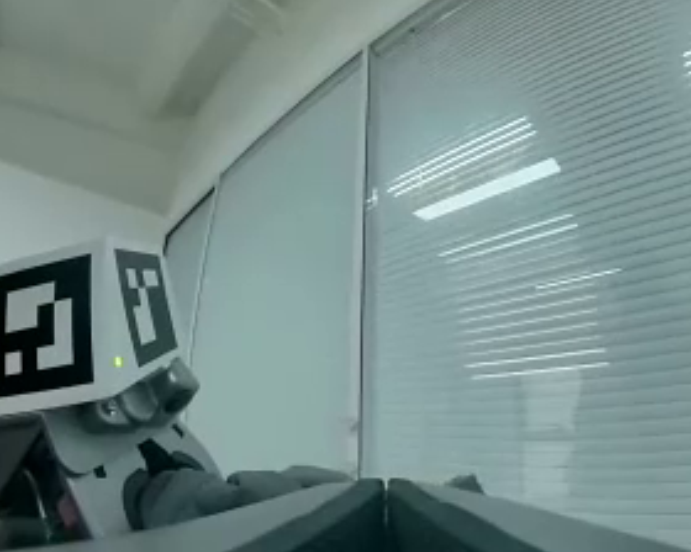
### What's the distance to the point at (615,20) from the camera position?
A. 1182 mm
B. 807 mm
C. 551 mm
C. 551 mm

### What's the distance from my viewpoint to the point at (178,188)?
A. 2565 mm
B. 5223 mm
A. 2565 mm

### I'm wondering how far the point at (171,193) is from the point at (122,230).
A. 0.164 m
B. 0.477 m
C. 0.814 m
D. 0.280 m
B. 0.477 m

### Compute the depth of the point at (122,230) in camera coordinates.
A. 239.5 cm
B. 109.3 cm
A. 239.5 cm

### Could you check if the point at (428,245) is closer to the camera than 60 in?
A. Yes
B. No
A. Yes

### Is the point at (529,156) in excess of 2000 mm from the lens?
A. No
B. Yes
A. No

